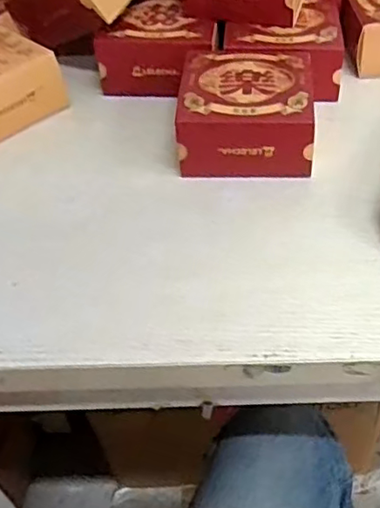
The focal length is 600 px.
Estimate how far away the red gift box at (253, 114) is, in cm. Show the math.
Endpoints: (174, 114), (314, 114)
Actual span ≈ 11.1 cm
Apparent span = 314 − 174 = 140 px
Depth = focal length × actual span ÷ apparent span = 600 × 11.1 ÷ 140 = 47.6 cm
